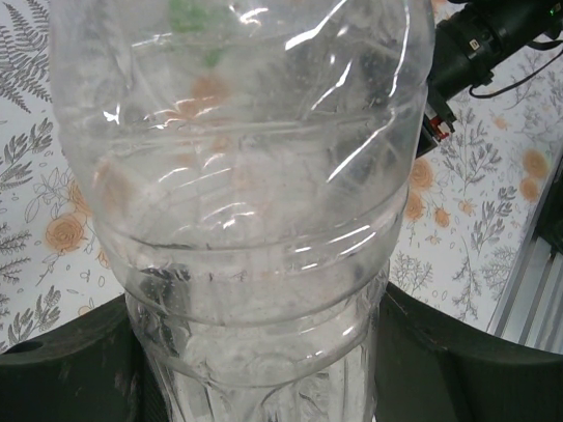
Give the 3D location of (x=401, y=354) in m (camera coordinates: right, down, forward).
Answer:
(0.027, 0.032, 0.091)

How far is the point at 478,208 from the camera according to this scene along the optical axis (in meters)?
0.47

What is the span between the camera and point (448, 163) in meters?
0.47

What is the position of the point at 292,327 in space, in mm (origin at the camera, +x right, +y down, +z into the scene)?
(2, 22, 76)

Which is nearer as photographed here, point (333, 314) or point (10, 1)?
point (333, 314)

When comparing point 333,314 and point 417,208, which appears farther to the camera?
point 417,208

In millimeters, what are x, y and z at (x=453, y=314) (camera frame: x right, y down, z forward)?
(174, 105, 413)

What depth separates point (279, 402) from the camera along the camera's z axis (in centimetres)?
7.6

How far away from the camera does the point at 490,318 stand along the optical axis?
1.400 ft

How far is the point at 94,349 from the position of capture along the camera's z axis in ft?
0.24

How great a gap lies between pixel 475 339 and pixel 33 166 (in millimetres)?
347

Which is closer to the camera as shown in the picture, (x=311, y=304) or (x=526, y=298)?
(x=311, y=304)

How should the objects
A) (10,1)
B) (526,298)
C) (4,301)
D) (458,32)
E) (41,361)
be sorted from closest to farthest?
(41,361), (4,301), (458,32), (10,1), (526,298)

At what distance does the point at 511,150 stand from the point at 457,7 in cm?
21.2

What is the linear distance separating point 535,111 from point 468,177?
171 mm

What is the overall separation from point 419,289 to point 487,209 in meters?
0.14

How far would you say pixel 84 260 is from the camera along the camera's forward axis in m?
0.31

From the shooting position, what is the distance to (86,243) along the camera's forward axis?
12.52 inches

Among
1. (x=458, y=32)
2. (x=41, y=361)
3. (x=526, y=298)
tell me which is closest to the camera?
(x=41, y=361)

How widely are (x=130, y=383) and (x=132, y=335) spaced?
11mm

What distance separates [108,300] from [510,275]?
41.3cm

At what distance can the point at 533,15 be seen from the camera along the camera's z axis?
31.3 centimetres

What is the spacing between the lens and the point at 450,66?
0.33 m
